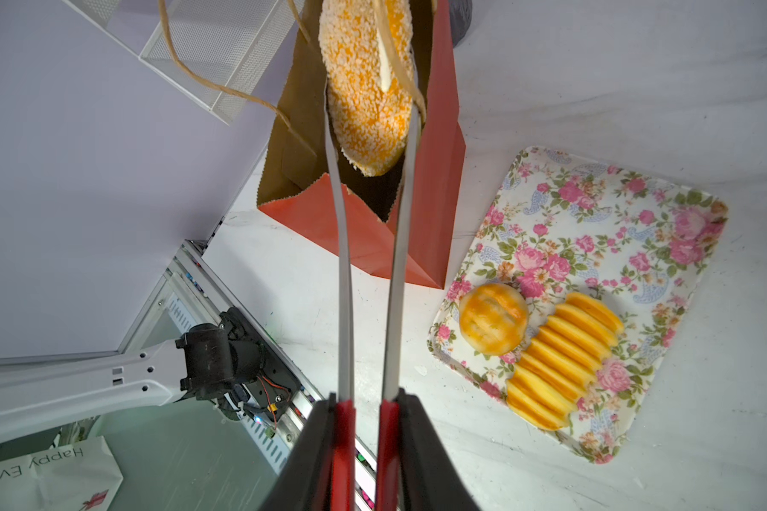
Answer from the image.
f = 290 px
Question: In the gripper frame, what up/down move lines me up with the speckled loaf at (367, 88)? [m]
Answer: up by 0.091

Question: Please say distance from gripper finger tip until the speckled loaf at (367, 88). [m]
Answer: 0.131

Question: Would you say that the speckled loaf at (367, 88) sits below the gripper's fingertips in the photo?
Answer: no

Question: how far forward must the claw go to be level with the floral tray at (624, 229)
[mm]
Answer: 253

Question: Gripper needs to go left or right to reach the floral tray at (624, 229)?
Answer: right

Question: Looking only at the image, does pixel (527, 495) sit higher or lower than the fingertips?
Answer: lower

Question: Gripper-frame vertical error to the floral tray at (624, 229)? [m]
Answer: down by 0.043

